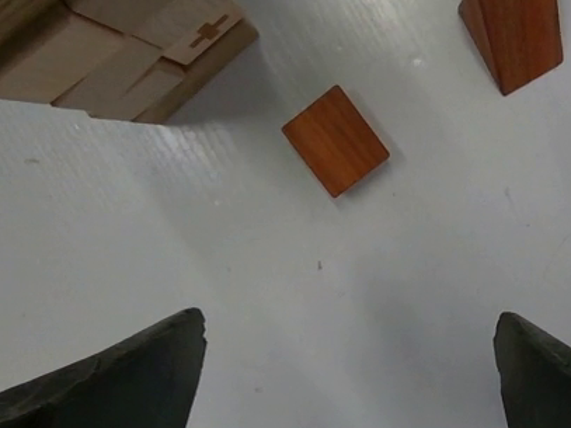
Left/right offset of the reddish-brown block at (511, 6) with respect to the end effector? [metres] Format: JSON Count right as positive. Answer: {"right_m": 0.058}
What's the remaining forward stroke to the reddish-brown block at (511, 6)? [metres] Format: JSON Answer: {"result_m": 0.120}
